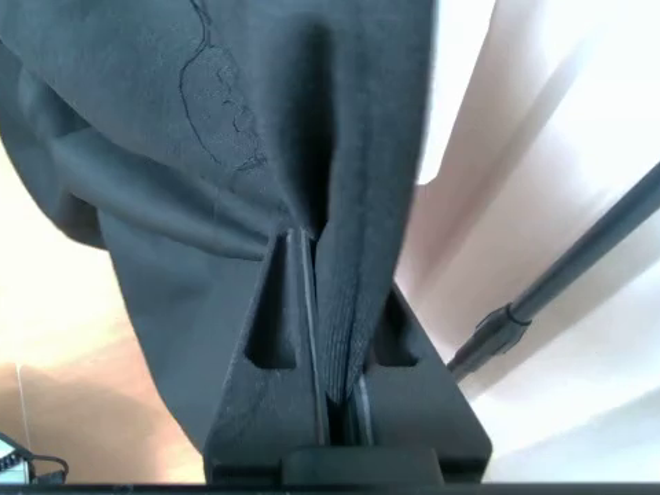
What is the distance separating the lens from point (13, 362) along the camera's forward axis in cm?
99.8

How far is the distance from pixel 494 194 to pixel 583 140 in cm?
14.0

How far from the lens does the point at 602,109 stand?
1.874 ft

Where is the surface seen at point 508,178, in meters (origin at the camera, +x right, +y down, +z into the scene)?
(0.258, -0.102, 0.681)

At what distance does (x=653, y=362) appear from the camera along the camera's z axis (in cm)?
64.7

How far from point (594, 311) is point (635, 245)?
10.0 centimetres

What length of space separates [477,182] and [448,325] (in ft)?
0.963

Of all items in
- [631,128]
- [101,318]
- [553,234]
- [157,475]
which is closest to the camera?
[631,128]

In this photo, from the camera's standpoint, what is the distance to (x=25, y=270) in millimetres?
1148

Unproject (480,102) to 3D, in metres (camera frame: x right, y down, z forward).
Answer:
(0.232, -0.227, 0.720)

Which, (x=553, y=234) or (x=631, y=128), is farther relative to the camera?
(x=553, y=234)

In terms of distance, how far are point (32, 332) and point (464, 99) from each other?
3.665 ft

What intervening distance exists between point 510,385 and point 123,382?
86.5cm

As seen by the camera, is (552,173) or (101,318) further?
(101,318)

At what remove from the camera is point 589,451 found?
0.736 metres

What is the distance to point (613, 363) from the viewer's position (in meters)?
0.670

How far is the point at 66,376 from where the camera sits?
102.0 cm

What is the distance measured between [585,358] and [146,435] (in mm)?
900

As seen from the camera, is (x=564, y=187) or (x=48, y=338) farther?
(x=48, y=338)

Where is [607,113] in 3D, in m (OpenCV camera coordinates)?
(0.334, -0.163, 0.573)

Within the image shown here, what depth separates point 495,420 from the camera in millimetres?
864

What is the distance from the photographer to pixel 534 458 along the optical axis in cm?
84.7

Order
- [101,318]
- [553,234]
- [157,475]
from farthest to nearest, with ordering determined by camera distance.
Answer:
1. [101,318]
2. [157,475]
3. [553,234]
